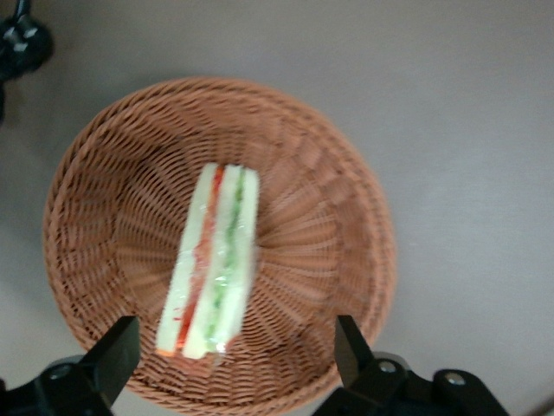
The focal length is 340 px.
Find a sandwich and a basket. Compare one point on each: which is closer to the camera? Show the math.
Sandwich: at (212, 260), depth ≈ 23.6 cm
Basket: at (113, 173), depth ≈ 29.4 cm
Depths: 23.6 < 29.4
Answer: sandwich
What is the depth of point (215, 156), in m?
0.29
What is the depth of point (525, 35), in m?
0.27
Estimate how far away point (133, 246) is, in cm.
32.4
